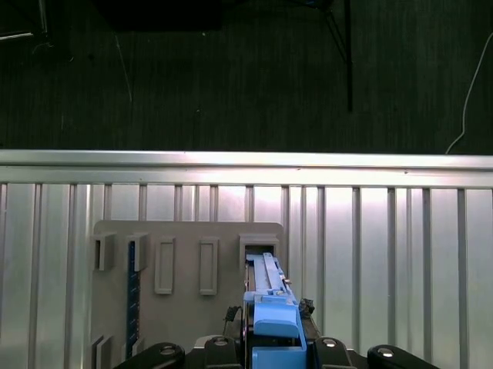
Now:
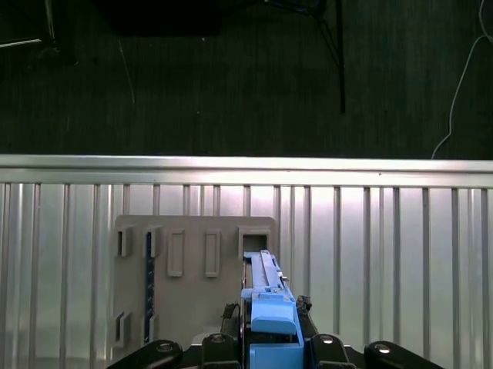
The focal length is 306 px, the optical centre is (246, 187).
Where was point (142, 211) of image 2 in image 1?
[126, 215]
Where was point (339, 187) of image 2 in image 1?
[358, 187]
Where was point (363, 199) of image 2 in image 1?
[386, 201]
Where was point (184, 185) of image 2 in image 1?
[176, 185]
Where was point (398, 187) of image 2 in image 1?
[429, 188]
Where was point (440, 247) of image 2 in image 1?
[479, 258]
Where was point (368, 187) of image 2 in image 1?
[393, 188]
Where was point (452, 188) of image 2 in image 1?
[491, 189]
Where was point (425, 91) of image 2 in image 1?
[437, 88]
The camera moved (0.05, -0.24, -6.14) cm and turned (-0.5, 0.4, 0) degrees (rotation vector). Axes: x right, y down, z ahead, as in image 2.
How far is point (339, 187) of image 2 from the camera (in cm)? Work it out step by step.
In image 1: (358, 187)
Lens distortion: small
With the camera's turn undone = (358, 187) rotated by (0.5, -0.4, 0) degrees = (356, 184)
Parallax in x = 356 − 339 = 17 px
Pixels from centre = 356 − 246 = 110 px
Depth = (focal length × move right − pixels from centre × move ahead) / parallax = (306 × 0.05 − 110 × (-6.14)) / 17 = (15.3 − (-675.4)) / 17 = 690.7 / 17 = 40.6 cm
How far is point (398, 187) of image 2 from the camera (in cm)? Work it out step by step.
In image 1: (429, 188)
Lens distortion: small
With the camera's turn undone = (429, 188) rotated by (0.5, -0.4, 0) degrees = (426, 185)
Parallax in x = 426 − 398 = 28 px
Pixels from centre = 426 − 246 = 180 px
Depth = (focal length × move right − pixels from centre × move ahead) / parallax = (306 × 0.05 − 180 × (-6.14)) / 28 = (15.3 − (-1105.2)) / 28 = 1120.5 / 28 = 40.0 cm
